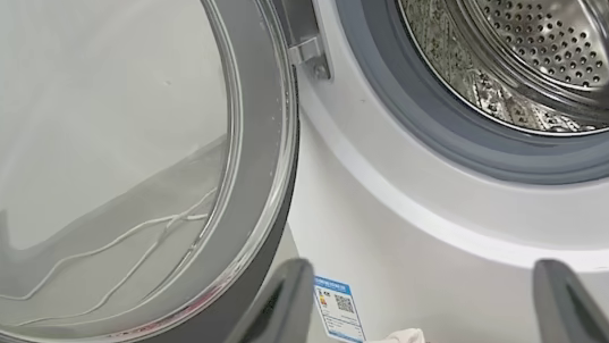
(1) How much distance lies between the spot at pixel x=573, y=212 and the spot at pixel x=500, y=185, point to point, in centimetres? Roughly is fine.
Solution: 7
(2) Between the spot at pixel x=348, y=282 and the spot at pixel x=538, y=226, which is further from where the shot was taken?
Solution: spot at pixel x=348, y=282
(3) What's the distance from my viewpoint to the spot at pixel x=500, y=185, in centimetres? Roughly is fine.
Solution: 50
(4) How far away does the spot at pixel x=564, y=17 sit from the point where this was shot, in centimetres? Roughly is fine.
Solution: 76
